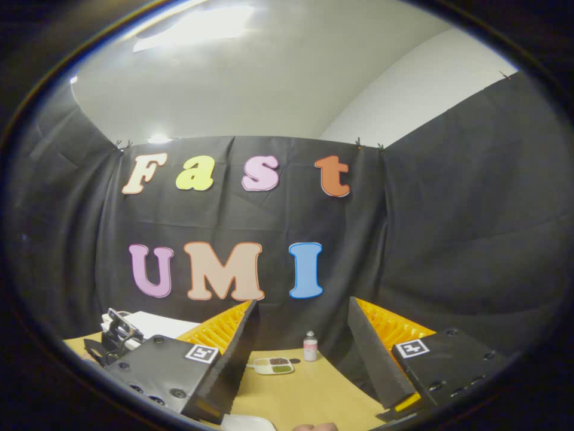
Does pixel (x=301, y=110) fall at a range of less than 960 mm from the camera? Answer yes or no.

no

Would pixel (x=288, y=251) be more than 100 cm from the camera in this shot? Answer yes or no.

no

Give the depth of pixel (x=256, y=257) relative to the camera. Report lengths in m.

0.844 m

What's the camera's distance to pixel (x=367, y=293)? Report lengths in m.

0.831 m

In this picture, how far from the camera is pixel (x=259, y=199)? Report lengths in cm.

94.6 cm

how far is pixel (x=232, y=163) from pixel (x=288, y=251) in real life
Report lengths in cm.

61.6 cm

